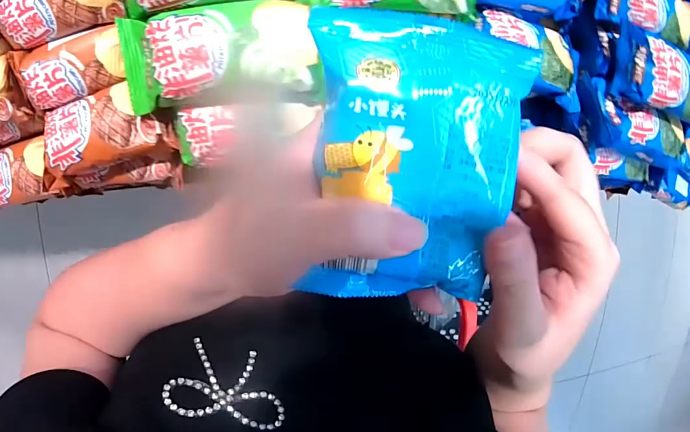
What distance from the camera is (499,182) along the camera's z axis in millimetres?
129

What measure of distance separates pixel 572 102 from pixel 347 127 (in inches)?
10.12

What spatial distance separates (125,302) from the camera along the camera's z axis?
18.4 cm

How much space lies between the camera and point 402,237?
0.125m

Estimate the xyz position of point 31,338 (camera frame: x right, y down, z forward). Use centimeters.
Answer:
(-22.1, 8.3, 21.3)

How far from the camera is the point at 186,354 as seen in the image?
0.622ft

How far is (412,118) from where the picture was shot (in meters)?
0.118

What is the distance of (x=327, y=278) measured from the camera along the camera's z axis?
0.488 ft

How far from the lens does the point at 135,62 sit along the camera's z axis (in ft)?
0.606

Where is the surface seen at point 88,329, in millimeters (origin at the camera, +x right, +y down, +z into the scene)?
(-156, 68, 203)

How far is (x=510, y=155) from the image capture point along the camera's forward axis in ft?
0.417

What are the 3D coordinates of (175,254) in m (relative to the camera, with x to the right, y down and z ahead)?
(-0.074, 0.016, 0.164)

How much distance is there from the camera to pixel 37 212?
1133 millimetres
